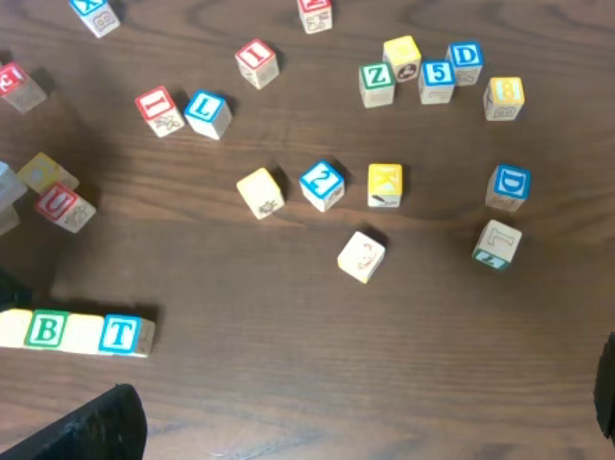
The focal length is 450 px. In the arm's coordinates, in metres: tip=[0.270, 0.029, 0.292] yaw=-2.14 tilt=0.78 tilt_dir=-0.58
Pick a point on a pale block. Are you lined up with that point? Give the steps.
Pale block: pixel (259, 189)
Spot straight below the gripper: (357, 413)
Offset right in the picture: about -0.091 m
Offset up in the picture: about 0.188 m
Picture right, in the arm's axes = (cos(yaw), sin(yaw)) = (cos(-2.14), sin(-2.14)) = (-0.539, -0.842)
Picture up, in the arm's axes = (-sin(yaw), cos(yaw)) = (0.842, -0.539)
Move = offset right * picture right + offset up * picture up = -0.091 * (-0.539, -0.842) + 0.188 * (0.842, -0.539) = (0.207, -0.025) m
Target = tip + move = (0.270, 0.029) + (0.207, -0.025) = (0.477, 0.004) m
Length of the move = sqrt(0.207^2 + (-0.025)^2) = 0.209 m
Lined up (within 0.02 m)? 0.209 >= 0.02, so no
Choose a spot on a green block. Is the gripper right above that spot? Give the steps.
Green block: pixel (46, 332)
Spot straight below the gripper: (357, 413)
Offset right in the picture: about -0.254 m
Offset up in the picture: about 0.059 m
Picture right, in the arm's axes = (cos(yaw), sin(yaw)) = (cos(-2.14), sin(-2.14)) = (-0.539, -0.842)
Picture up, in the arm's axes = (-sin(yaw), cos(yaw)) = (0.842, -0.539)
Move = offset right * picture right + offset up * picture up = -0.254 * (-0.539, -0.842) + 0.059 * (0.842, -0.539) = (0.187, 0.182) m
Target = tip + move = (0.270, 0.029) + (0.187, 0.182) = (0.457, 0.211) m
Length of the move = sqrt(0.187^2 + 0.182^2) = 0.261 m
Lined up (within 0.02 m)? 0.261 >= 0.02, so no
